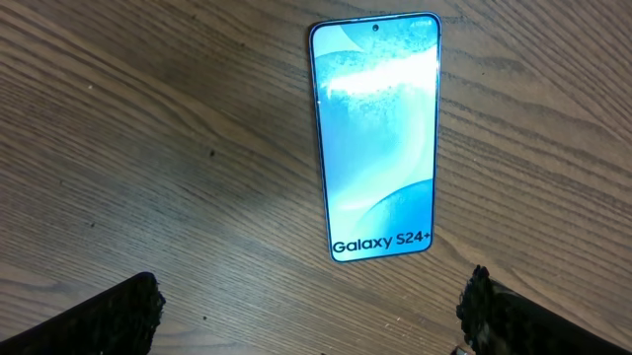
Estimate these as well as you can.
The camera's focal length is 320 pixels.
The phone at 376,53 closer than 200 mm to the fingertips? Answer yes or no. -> Yes.
